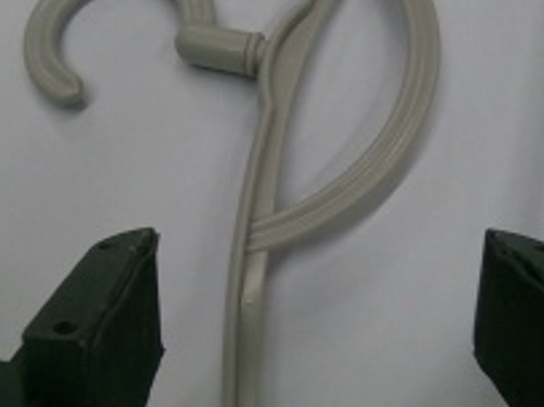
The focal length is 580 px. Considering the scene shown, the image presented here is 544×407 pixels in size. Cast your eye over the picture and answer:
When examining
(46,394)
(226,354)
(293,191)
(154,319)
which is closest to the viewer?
(46,394)

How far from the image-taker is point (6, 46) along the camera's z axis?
19.8 centimetres

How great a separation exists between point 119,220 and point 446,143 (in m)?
0.10

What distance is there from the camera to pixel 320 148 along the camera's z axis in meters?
0.18

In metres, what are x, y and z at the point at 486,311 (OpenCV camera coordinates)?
(0.036, 0.018, 0.097)

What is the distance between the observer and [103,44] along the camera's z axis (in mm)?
197

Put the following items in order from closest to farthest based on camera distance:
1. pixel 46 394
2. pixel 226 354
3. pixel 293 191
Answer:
pixel 46 394, pixel 226 354, pixel 293 191

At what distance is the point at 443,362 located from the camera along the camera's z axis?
0.16m

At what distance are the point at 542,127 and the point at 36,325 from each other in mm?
163

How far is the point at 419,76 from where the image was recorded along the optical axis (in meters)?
0.18

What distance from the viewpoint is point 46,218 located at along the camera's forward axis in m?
0.17

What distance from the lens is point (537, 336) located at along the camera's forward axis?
0.274 feet

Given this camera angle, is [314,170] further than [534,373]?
Yes

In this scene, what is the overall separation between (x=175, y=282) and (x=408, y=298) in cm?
6.6

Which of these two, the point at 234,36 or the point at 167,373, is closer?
the point at 167,373

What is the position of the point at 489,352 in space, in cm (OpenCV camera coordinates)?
(3.6, 2.5, 9.6)

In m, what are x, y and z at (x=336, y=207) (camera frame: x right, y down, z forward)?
(0.018, 0.001, 0.167)

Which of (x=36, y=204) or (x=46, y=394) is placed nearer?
(x=46, y=394)

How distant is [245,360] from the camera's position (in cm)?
15.2

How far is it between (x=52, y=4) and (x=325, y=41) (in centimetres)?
9.4

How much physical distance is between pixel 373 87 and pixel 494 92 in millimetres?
38

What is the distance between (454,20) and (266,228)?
0.10 meters

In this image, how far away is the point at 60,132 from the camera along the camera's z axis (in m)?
0.18
